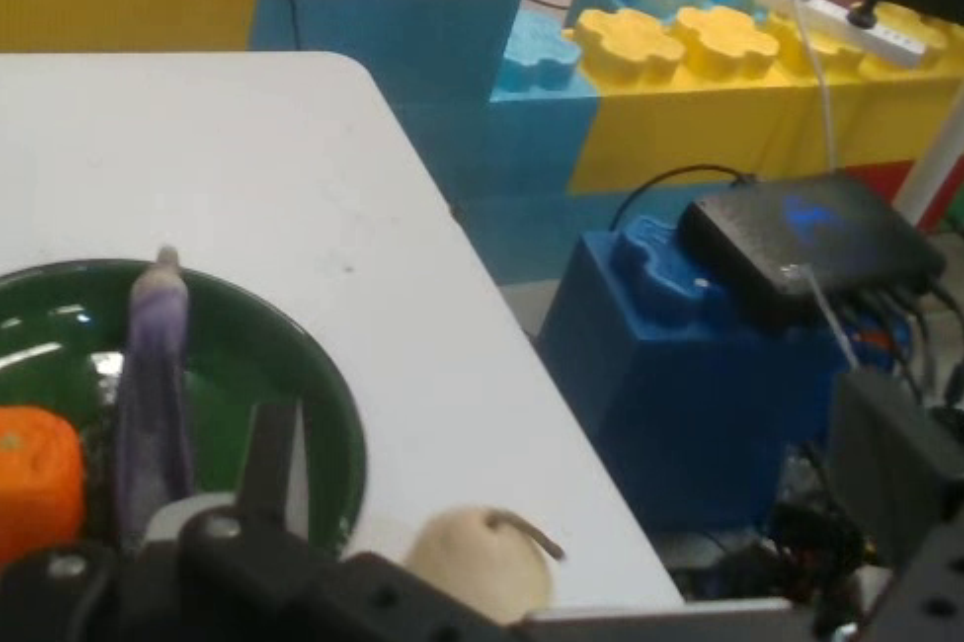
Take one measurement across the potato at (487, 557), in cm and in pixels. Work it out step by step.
Physical span: about 5.6 cm
Opposite edges: (427, 523), (552, 595)
Span in the image = sqrt((552 - 427)^2 + (595 - 523)^2) = 144 px
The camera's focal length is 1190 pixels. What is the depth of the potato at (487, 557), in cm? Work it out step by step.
Distance from the camera = focal length * physical span / span in the image = 1190 * 5.6 / 144 = 46.3 cm
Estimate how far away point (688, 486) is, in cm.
126.1
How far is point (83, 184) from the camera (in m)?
0.713
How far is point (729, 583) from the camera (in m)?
0.913
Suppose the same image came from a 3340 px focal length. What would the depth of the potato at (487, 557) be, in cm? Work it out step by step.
Distance from the camera = focal length * physical span / span in the image = 3340 * 5.6 / 144 = 129.9 cm
